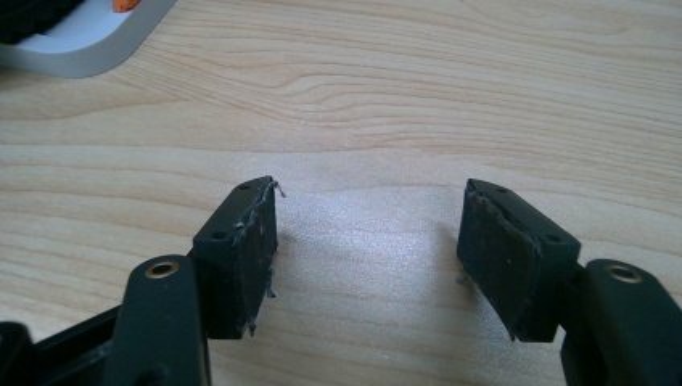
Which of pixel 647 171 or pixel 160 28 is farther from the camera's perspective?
pixel 160 28

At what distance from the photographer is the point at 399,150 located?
12.7 cm

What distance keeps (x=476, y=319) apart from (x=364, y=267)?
0.035 meters

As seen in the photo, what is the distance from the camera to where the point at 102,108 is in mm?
135

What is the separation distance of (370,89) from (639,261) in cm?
10.8

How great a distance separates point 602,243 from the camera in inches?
4.36

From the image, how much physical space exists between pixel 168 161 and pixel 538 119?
0.455ft

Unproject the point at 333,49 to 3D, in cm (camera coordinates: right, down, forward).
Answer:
(-0.3, -6.3, 15.2)

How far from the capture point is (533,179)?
0.122 meters

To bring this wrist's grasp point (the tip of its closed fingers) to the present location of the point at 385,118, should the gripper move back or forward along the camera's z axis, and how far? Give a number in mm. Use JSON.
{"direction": "forward", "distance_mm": 21}

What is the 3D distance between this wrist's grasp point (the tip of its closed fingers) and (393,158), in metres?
0.025

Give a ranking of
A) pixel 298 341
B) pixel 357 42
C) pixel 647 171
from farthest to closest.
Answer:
pixel 357 42 → pixel 647 171 → pixel 298 341

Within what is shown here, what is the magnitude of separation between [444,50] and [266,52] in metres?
0.078

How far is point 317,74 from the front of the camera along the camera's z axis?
14.4cm

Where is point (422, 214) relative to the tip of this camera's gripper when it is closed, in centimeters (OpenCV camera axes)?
(1.8, 0.1, 0.2)

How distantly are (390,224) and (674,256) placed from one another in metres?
0.090

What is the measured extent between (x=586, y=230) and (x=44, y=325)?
0.165 meters

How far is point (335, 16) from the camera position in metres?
0.163

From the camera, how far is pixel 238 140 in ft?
0.419

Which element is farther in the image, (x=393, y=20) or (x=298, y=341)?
(x=393, y=20)

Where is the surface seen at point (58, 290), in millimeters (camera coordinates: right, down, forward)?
(-82, 28, 101)

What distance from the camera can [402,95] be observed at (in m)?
0.139

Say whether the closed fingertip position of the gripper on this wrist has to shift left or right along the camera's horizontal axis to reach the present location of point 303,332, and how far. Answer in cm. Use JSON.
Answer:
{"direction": "left", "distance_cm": 1.9}

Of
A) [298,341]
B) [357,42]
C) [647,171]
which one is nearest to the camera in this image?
[298,341]

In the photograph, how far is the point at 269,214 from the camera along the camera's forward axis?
8.8 cm

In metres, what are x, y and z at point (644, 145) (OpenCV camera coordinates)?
(0.114, -0.018, 0.130)

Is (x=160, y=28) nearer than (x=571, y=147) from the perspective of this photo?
No
